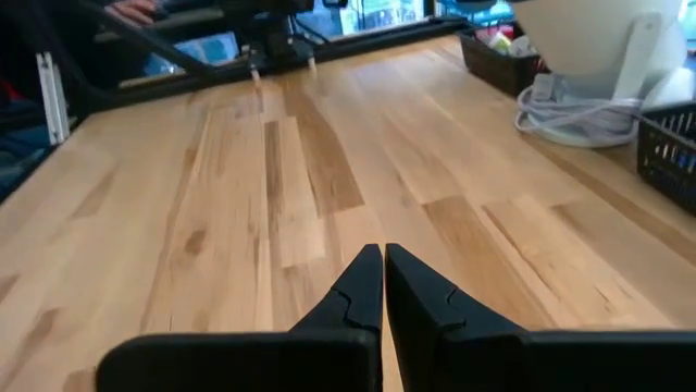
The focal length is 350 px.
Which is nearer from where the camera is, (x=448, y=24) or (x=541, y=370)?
(x=541, y=370)

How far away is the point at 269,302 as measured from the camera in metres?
0.245

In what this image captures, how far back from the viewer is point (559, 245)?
246mm

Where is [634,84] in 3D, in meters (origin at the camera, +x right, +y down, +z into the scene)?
(0.228, -0.091, 0.282)

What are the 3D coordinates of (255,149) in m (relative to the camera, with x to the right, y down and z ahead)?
(-0.122, -0.056, 0.427)

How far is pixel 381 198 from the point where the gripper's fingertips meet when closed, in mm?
209

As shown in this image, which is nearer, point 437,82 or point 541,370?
point 541,370

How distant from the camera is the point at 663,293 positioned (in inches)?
8.16

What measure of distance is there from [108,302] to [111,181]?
0.682ft

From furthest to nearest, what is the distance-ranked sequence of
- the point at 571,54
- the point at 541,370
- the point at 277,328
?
the point at 571,54
the point at 277,328
the point at 541,370

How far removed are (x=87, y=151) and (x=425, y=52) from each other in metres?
0.558

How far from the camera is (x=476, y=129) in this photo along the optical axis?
39.0 cm

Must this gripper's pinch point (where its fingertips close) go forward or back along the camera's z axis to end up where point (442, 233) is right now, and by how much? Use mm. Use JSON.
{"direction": "forward", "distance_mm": 163}

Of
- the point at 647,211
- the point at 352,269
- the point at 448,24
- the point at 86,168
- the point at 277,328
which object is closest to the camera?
the point at 352,269

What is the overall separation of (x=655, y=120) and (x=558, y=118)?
0.073 metres

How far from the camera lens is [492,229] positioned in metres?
0.269

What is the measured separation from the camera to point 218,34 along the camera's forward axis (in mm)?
1026

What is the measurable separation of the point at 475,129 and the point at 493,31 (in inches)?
7.45

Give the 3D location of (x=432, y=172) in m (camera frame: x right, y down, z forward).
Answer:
(0.074, -0.022, 0.338)

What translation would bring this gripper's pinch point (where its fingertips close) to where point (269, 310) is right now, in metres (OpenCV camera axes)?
(-0.069, 0.060, 0.130)

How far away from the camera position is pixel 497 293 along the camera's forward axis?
0.735 ft

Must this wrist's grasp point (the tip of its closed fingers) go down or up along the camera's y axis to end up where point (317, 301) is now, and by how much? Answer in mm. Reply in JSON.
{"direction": "down", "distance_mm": 53}

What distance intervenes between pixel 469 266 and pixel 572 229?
0.280 feet

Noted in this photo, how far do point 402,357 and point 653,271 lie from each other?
0.225 meters

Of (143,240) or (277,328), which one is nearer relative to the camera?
(277,328)

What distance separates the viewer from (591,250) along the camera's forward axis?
23.9 centimetres

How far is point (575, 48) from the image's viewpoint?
28.3cm
